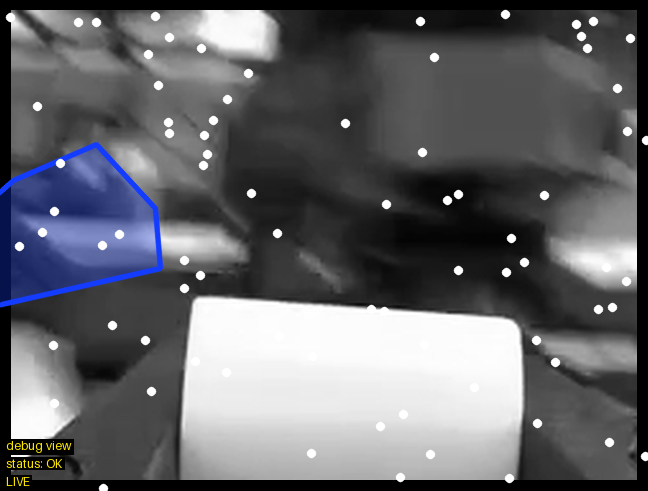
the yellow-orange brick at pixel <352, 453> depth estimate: 80 mm
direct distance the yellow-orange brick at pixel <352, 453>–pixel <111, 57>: 1458 mm
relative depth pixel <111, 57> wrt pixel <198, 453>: 1363 mm
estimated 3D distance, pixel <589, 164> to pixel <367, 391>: 108 mm
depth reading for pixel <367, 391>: 81 mm
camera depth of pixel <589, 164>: 173 mm
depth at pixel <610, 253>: 699 mm
